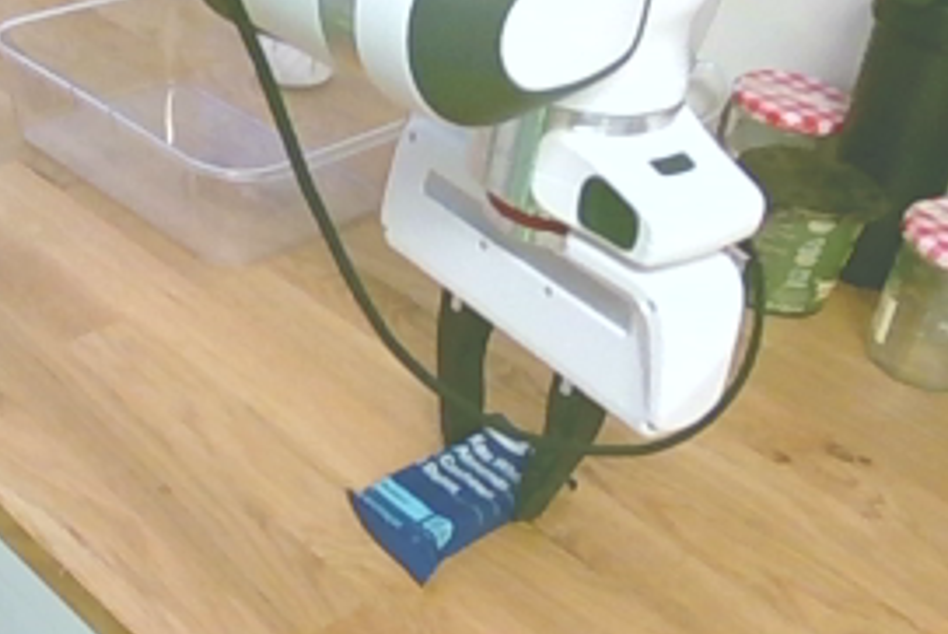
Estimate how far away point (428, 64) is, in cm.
45.5
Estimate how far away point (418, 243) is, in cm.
66.9
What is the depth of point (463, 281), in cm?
64.6
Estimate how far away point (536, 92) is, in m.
0.470
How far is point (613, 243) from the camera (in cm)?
53.5
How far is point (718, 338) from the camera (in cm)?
55.3
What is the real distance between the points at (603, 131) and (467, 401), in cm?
19.4
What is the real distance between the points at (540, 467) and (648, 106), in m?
0.184
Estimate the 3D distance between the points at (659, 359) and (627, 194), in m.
0.068
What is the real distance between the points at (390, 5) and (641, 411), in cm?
20.9
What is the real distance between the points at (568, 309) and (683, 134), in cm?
8.6
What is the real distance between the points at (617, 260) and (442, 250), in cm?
12.5
